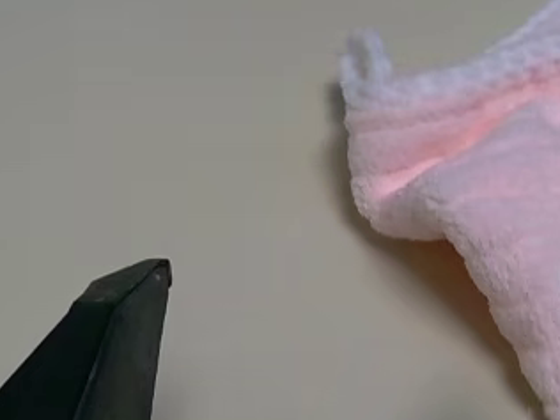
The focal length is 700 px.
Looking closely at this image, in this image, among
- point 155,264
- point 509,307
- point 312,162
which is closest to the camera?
point 155,264

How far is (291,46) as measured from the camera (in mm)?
290

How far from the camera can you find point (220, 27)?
302 millimetres

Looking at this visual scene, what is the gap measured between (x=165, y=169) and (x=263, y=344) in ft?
0.260

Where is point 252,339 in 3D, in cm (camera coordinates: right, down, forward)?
(-0.7, 3.6, 19.2)

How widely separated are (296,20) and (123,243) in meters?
0.139

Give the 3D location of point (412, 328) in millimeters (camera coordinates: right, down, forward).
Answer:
(37, 33, 192)

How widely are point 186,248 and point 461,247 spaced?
8.3 cm

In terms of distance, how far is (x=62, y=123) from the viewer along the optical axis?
0.857ft

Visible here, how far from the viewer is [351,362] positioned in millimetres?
186

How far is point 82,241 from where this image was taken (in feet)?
0.721

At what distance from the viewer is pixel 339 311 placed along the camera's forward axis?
7.77 inches

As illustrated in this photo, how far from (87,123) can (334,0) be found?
0.127m

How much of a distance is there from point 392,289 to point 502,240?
36 millimetres

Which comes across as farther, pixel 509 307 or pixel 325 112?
pixel 325 112

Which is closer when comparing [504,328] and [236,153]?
[504,328]

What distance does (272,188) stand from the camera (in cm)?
23.1

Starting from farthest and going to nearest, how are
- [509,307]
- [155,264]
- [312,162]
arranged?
[312,162] → [509,307] → [155,264]

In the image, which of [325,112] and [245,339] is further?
[325,112]

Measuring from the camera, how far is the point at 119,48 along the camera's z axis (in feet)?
0.966

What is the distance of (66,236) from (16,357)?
44 mm

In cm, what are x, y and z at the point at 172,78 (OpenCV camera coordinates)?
(-4.2, -5.2, 27.8)

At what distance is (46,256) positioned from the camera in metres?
0.216
